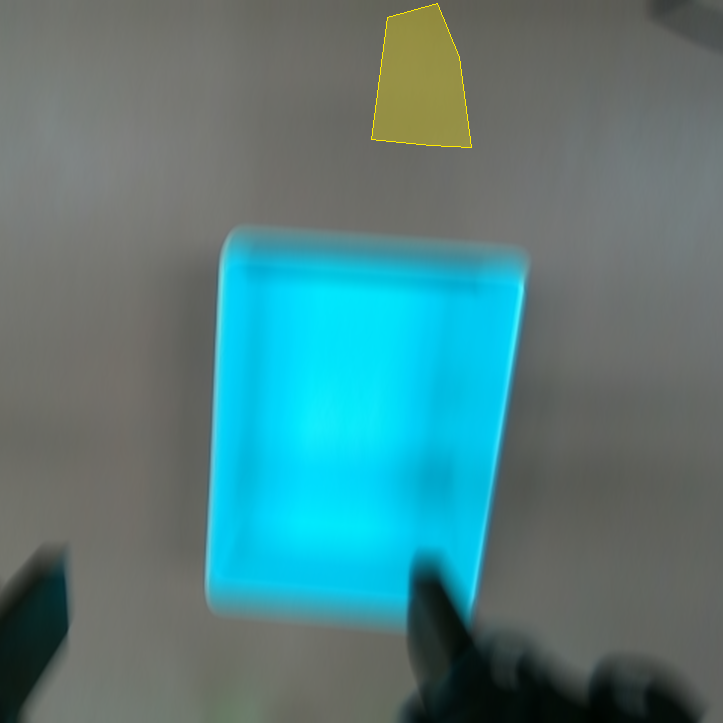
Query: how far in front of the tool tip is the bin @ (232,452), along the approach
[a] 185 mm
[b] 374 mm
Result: b
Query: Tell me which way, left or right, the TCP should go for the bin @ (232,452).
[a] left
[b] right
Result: a
